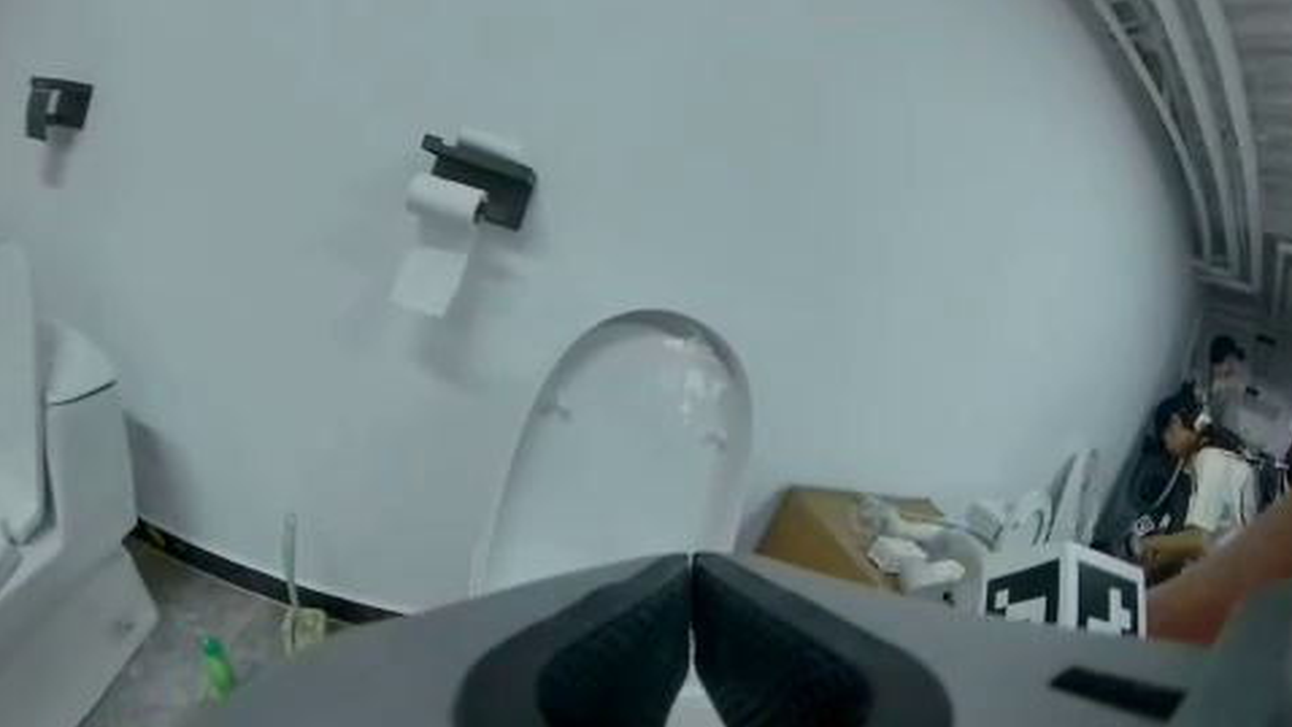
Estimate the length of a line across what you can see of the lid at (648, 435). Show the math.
True size ~ 35.9 cm
Edge pixels: (509, 459), (749, 418)
Size in pixels = sqrt((749 - 509)**2 + (459 - 418)**2) = 243 px
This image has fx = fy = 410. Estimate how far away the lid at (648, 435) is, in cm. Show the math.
Depth = focal length * true size / size in pixels = 410 * 35.9 / 243 = 60.6 cm
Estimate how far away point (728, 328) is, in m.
0.788
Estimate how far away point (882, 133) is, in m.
0.751
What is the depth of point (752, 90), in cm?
66.7
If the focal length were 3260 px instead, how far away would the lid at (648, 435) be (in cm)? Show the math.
Depth = focal length * true size / size in pixels = 3260 * 35.9 / 243 = 481.6 cm
